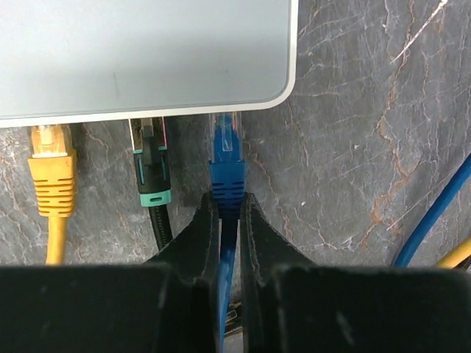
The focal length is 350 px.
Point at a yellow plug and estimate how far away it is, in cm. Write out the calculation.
Pixel: (53, 159)
Endpoints: (36, 194), (74, 194)
Size in pixels = 74 - 36 = 38 px
Physical size ≈ 1.2 cm
Distance from the camera = focal length · physical size / size in pixels = 350 · 1.2 / 38 = 11.1 cm
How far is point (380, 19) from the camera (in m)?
0.148
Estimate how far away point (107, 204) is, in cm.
14.1
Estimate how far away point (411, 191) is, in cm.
18.6
